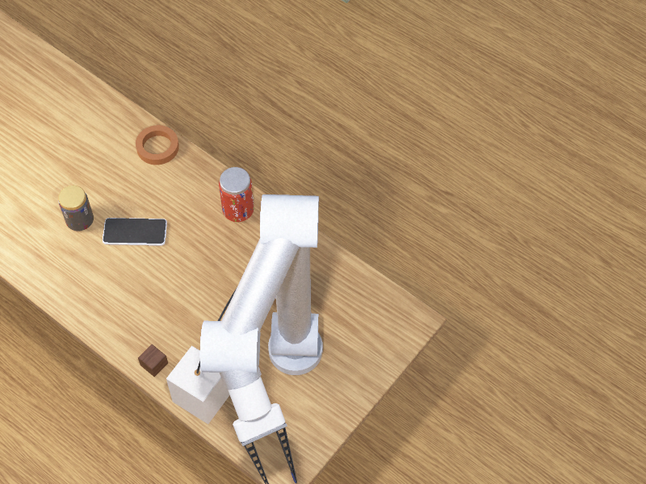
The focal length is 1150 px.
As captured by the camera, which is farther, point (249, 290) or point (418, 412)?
point (418, 412)

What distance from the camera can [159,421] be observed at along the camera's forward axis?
3.44 m

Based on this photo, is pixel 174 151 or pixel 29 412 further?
pixel 29 412

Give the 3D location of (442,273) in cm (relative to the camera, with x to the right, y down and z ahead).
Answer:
(38.6, 10.0, 369.6)

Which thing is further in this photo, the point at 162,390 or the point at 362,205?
the point at 362,205

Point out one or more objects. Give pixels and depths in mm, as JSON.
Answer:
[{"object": "cube", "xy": [153, 360], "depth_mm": 2686}, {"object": "phone", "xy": [135, 231], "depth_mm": 2907}]

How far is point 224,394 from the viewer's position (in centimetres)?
264.6

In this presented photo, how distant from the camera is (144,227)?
2914 mm

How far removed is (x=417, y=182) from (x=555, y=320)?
2.170 feet

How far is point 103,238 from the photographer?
2.90 meters

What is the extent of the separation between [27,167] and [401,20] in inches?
68.12

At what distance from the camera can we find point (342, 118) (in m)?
4.00

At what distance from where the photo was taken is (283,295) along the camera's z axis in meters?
2.40

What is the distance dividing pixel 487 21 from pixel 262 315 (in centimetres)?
237.7

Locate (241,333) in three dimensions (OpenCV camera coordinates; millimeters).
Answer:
(-155, 173, 2167)

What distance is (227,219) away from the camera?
115.64 inches

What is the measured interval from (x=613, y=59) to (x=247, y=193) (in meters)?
1.88

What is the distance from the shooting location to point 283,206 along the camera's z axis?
7.024ft
